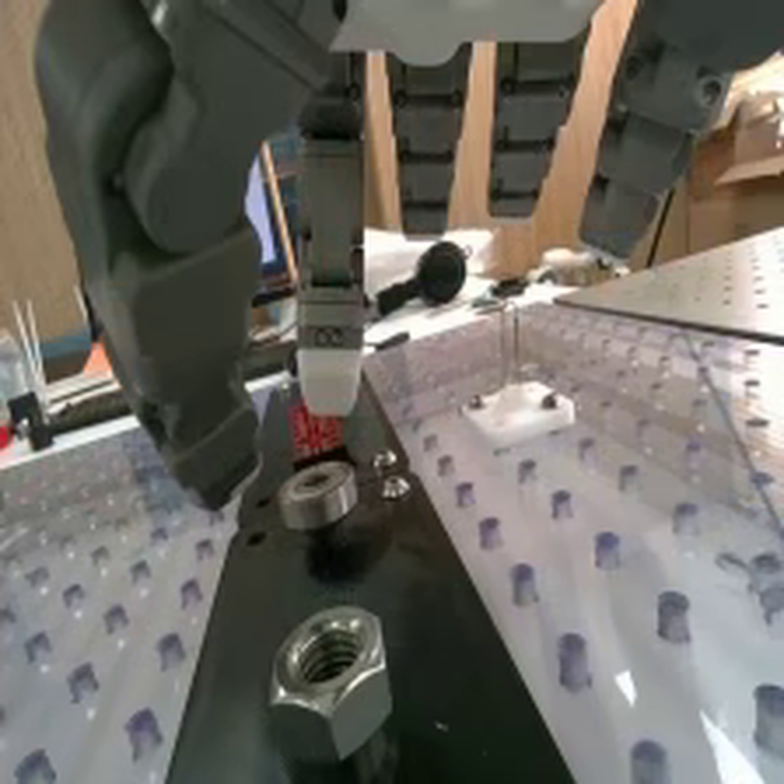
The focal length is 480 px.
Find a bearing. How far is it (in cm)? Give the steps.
Position in the image: (320, 512)
Edges: (281, 497), (355, 497)
Apparent span = 355 - 281 = 74 px
Real span: about 2.2 cm
Distance = focal length * real span / apparent span = 480 * 2.2 / 74 = 14.3 cm
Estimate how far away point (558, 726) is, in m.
0.09
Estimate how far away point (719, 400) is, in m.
0.19
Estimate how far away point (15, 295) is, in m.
2.36
